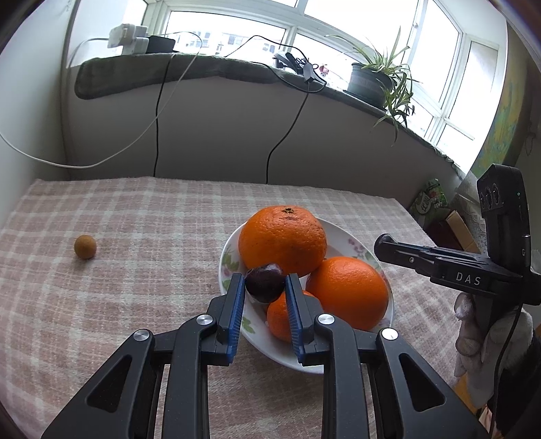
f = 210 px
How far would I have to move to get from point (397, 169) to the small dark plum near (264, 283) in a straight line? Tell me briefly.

Estimated: 680 millimeters.

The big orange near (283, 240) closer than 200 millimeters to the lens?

yes

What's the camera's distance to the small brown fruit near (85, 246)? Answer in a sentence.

That's 146 millimeters.

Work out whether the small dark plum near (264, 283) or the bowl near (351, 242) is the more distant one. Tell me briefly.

The bowl, I'd say.

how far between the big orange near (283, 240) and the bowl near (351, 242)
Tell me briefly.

Close to 129 millimeters.

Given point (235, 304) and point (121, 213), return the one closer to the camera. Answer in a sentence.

Point (235, 304) is the nearer one.

